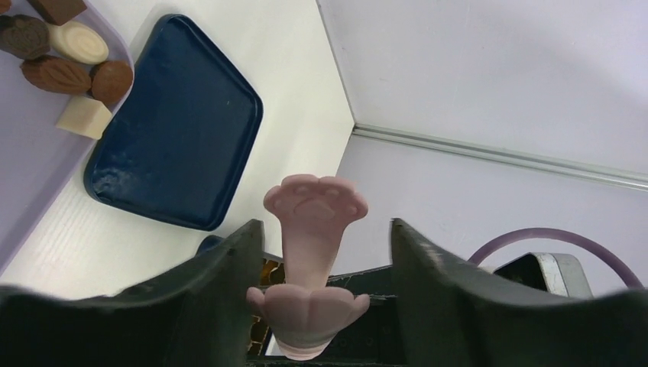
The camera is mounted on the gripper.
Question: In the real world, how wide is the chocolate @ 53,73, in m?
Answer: 0.023 meters

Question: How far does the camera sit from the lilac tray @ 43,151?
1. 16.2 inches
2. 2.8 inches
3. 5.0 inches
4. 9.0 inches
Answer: 4

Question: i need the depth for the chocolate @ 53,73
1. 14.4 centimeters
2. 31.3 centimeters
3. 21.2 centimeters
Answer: 3

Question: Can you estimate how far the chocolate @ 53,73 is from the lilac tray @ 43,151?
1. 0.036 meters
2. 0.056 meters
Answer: 2

